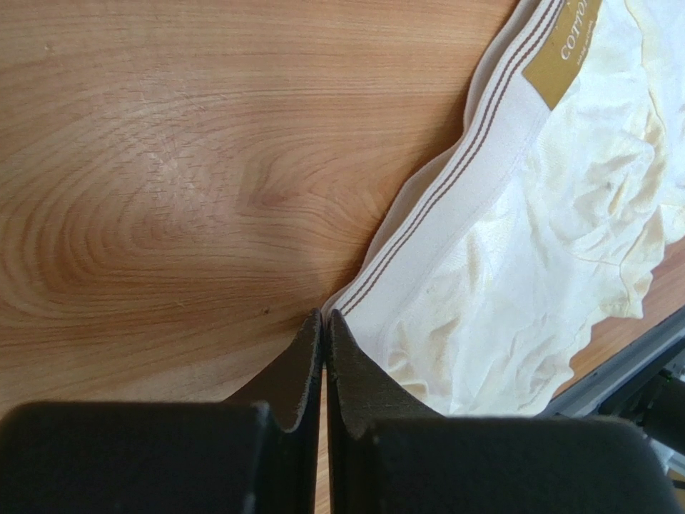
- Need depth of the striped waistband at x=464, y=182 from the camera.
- Close to 6.7 in.
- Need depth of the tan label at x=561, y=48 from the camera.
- Close to 7.0 in.
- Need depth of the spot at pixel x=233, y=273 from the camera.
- Close to 5.0 in.
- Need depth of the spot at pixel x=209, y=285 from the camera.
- Close to 4.9 in.
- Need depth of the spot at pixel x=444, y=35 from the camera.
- Close to 5.8 in.
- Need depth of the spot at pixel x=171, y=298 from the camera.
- Close to 4.6 in.
